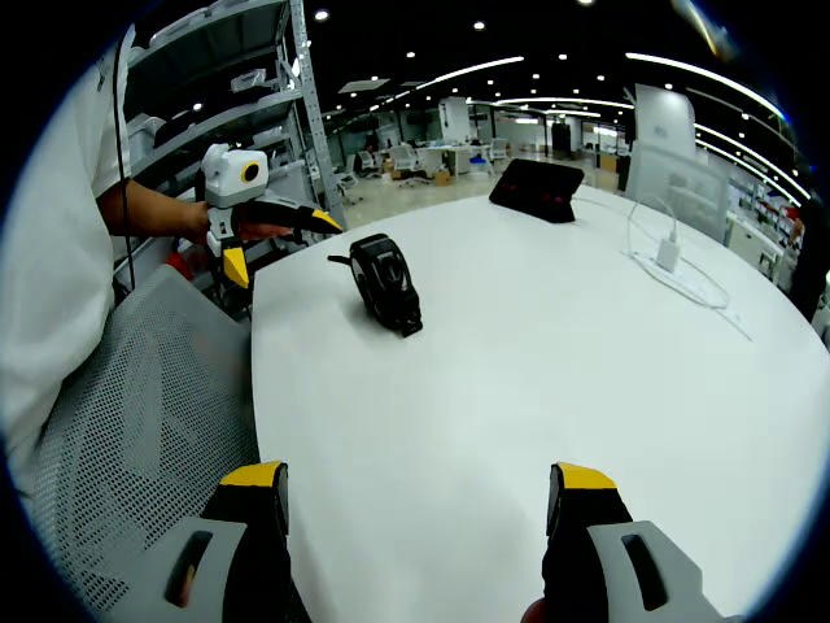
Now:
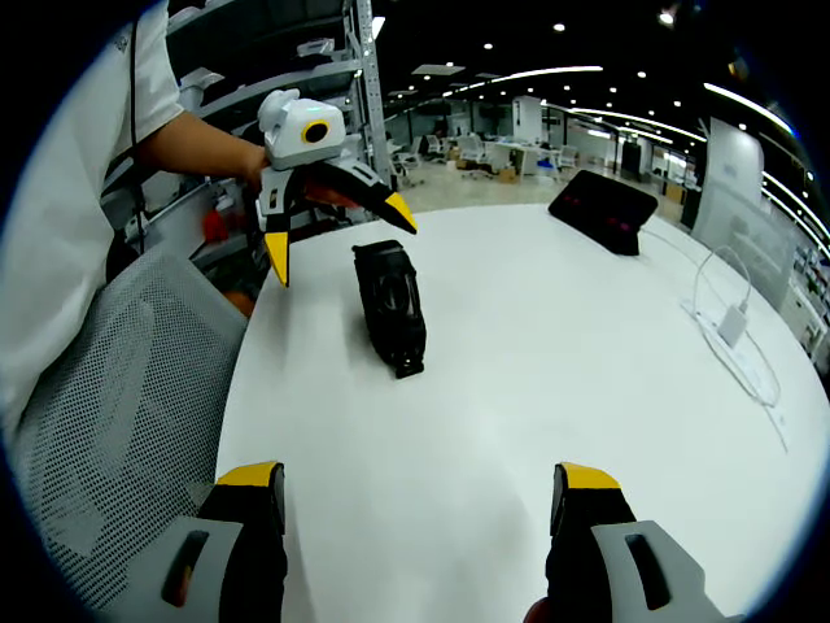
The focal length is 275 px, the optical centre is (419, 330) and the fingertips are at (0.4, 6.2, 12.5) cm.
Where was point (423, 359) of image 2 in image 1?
[421, 318]
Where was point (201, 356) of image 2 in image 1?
[213, 370]
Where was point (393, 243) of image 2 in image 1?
[380, 235]
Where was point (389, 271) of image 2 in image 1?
[384, 253]
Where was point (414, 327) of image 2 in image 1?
[408, 296]
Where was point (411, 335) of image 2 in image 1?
[407, 303]
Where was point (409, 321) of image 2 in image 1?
[403, 292]
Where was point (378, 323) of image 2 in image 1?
[381, 296]
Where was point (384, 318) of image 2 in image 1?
[384, 293]
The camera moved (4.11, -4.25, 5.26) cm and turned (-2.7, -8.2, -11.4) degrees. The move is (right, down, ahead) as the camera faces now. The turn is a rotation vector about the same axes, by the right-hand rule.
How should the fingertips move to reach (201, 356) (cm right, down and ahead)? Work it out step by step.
Same point in image 1: (213, 370)
Lens distortion: too large to triangulate
Estimated depth ≈ 22.6 cm
Right of the camera ≈ -23.3 cm
Down from the camera ≈ 2.8 cm
From the fingertips = (right, down, depth) - fingertips = (-23.3, 2.8, 22.6) - (0.4, 6.2, 12.5) = (-23.7, -3.4, 10.1) cm
Is that point where the fingertips would close? no
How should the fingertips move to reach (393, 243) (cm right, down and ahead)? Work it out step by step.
Same point in image 1: (380, 235)
Lens distortion: small
Corrected for the turn = (380, 235) rotated by (2.7, 8.2, 11.4) degrees = (440, 219)
Parallax in x = 440 - 393 = 47 px
Pixels from centre = 440 - 419 = 21 px
Depth = (focal length · move right - pixels from centre · move ahead) / parallax = (275 · 4.11 - 21 · 5.26) / 47 = (1130.25 - 110.46) / 47 = 1019.79 / 47 = 21.7 cm
Right of the camera ≈ -2.1 cm
Down from the camera ≈ -7.1 cm
From the fingertips = (right, down, depth) - fingertips = (-2.1, -7.1, 21.7) - (0.4, 6.2, 12.5) = (-2.5, -13.3, 9.2) cm
Is that point where the fingertips would close? no
